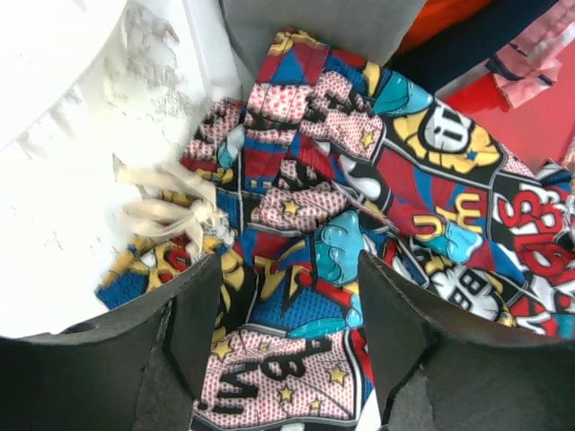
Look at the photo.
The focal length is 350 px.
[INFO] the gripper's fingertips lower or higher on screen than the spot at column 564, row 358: higher
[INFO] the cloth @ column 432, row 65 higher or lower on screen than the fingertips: higher
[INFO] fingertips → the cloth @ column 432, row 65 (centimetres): 22.8
